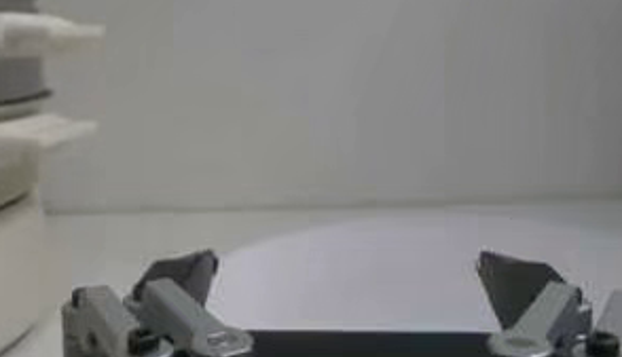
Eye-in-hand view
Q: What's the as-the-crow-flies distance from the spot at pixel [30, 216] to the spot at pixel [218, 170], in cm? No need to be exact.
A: 31 centimeters
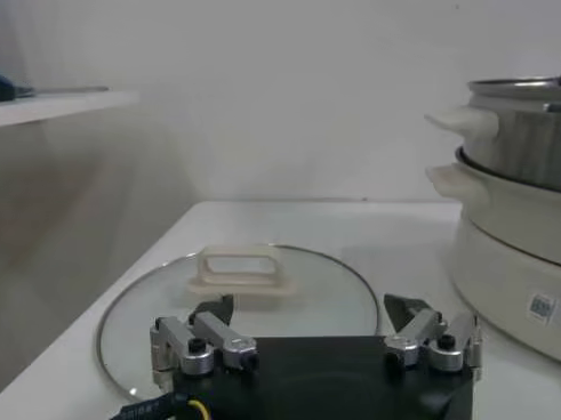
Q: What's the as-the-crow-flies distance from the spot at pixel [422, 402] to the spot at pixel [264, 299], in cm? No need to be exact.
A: 29 centimeters
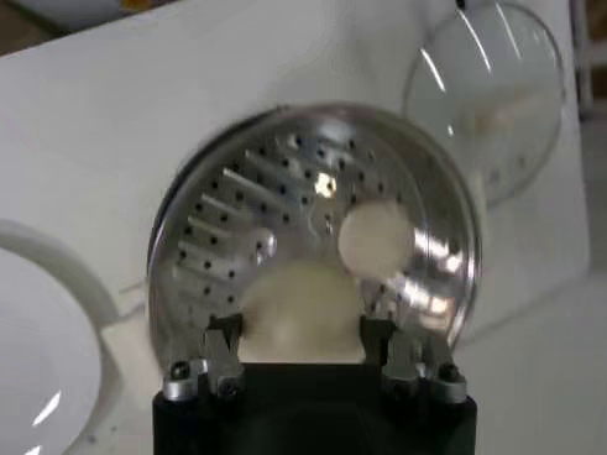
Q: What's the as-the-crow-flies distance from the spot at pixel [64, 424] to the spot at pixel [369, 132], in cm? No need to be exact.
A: 49 centimeters
